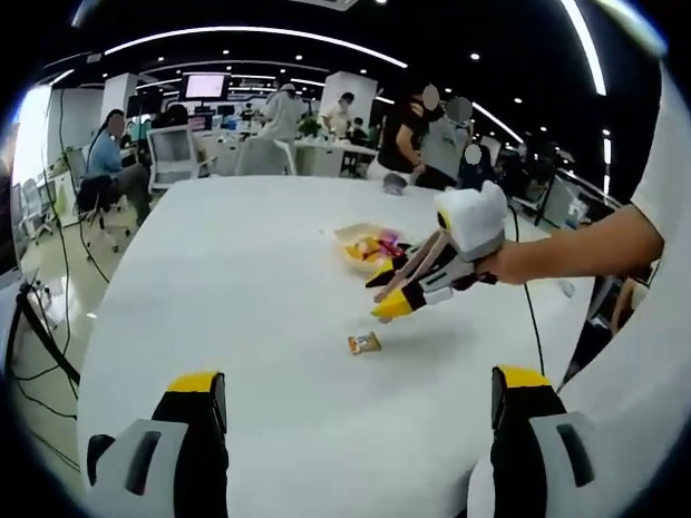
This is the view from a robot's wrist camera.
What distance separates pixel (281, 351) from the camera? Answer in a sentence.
It's 27.6 cm away.

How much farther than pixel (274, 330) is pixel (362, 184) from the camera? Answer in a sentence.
It's 81.7 cm farther away.

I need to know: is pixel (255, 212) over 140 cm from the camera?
no

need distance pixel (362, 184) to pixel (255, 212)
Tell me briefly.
Best guess: 64.2 cm.

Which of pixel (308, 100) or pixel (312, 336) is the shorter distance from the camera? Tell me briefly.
Should be pixel (312, 336).

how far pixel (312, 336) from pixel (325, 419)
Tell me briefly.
approx 11.9 cm

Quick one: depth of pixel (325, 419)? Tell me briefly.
Approximately 20.9 cm.

